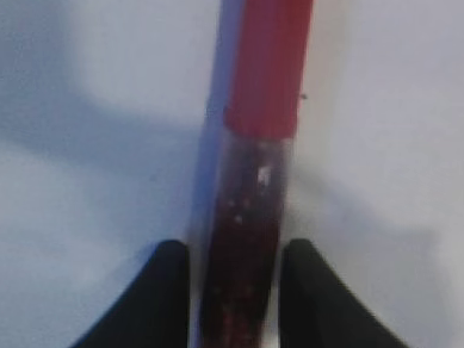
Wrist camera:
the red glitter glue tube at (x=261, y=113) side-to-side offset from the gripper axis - 0.004 m to the right.
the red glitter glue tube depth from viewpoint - 0.099 m.
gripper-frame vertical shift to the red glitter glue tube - 0.039 m up.
